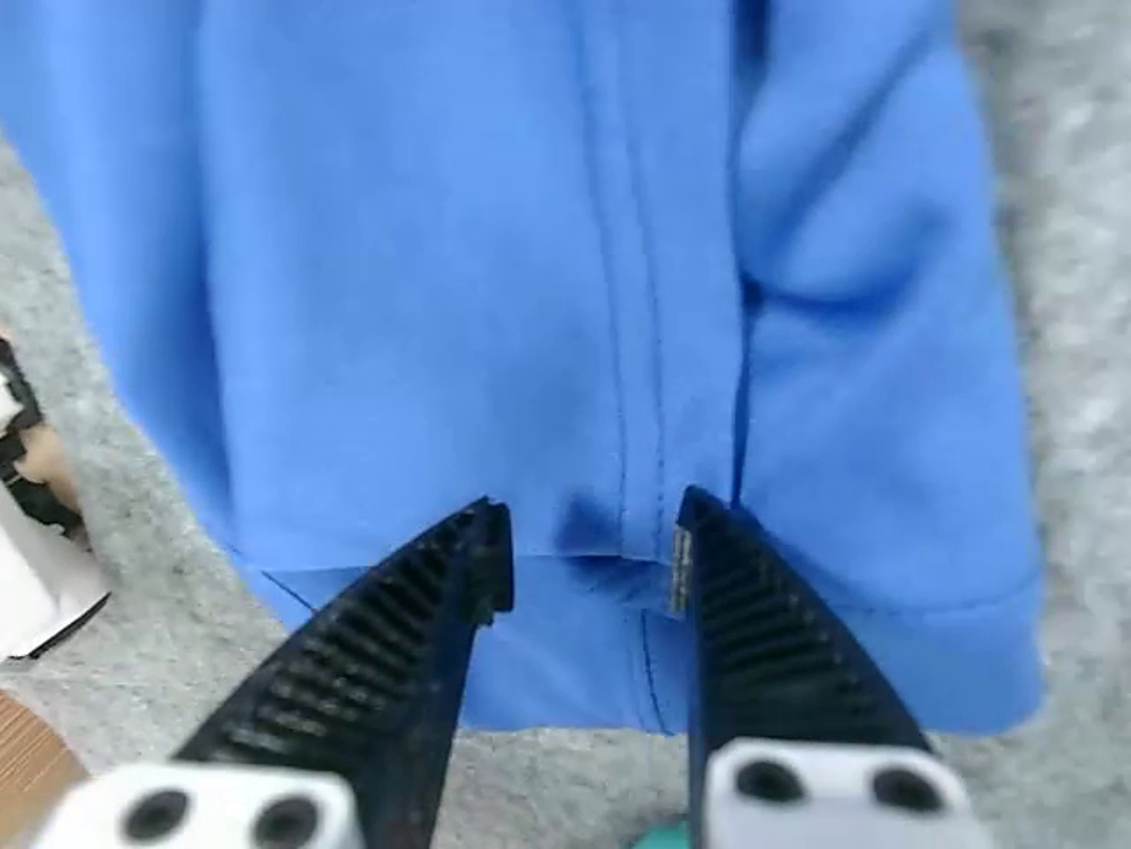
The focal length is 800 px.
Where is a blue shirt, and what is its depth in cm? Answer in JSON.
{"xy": [442, 267], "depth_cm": 12.2}
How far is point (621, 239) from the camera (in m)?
0.110
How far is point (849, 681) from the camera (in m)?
0.088
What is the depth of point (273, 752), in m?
0.083
